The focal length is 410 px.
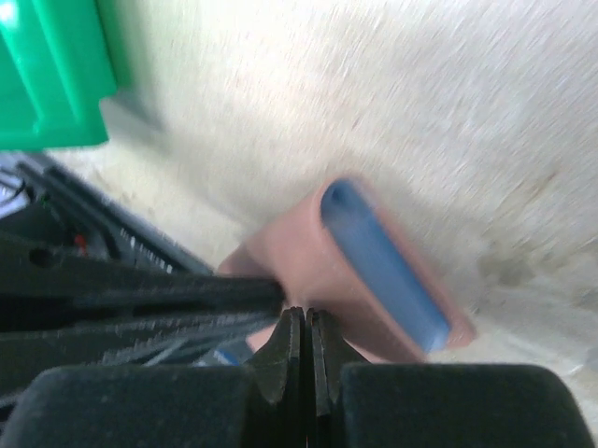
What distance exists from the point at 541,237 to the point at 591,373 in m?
0.048

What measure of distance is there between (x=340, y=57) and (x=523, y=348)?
10.9 cm

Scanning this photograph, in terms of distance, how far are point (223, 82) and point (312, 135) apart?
46 millimetres

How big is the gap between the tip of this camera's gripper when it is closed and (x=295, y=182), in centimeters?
4.8

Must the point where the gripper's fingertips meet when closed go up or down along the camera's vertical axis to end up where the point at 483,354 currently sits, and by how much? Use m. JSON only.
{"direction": "down", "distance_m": 0.018}

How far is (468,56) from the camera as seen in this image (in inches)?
3.74

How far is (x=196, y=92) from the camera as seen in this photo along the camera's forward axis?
178 mm

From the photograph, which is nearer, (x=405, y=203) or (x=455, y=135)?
(x=455, y=135)

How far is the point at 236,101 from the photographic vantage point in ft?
0.534

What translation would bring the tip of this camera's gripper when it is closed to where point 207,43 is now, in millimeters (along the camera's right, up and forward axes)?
(-38, 98, 9)

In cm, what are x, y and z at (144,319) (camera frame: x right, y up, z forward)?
(-5.1, -3.2, 13.5)

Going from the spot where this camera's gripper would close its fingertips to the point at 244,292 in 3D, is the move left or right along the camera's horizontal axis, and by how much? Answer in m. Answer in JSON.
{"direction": "left", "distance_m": 0.024}

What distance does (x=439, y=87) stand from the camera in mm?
104

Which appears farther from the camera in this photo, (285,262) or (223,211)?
(223,211)

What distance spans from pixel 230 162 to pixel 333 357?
4.72 inches

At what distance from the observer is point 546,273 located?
0.109 meters

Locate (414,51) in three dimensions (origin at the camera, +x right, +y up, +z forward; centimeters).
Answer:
(3.0, 4.4, 10.3)

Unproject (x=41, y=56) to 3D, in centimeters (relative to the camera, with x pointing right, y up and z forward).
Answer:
(-10.7, 7.0, 17.3)

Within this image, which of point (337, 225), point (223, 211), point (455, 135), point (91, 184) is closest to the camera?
point (455, 135)

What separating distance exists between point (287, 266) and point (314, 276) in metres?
0.016

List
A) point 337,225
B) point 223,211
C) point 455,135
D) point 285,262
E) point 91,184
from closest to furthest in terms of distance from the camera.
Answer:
point 455,135 < point 337,225 < point 285,262 < point 223,211 < point 91,184

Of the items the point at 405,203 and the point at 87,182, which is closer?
the point at 405,203

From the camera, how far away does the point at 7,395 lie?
4.26 inches

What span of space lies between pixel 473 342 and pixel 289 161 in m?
0.096

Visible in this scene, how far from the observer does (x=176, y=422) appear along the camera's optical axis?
0.030 m

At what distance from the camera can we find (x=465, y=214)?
117 millimetres

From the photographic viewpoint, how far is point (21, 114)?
20.4 centimetres
